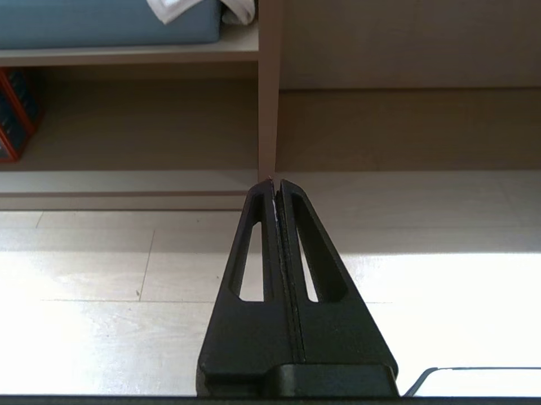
[request] Which is nearer to us in this shot, the spot at pixel (x=440, y=93) or the shoe shelf located at (x=95, y=181)?
[reply] The shoe shelf located at (x=95, y=181)
[request] Estimate the distance that separates the shoe shelf located at (x=95, y=181) and the spot at pixel (x=345, y=92). Report lengths in centimeters.
[reply] About 84.7 cm
[request] which is nearer, the spot at pixel (x=198, y=189) or the spot at pixel (x=350, y=28)
[reply] The spot at pixel (x=198, y=189)
[request] Are the camera and the spot at pixel (x=479, y=315) separated by more than 100 cm?
[reply] Nope
[request] The spot at pixel (x=477, y=99): less than 300 cm from camera?
[reply] Yep
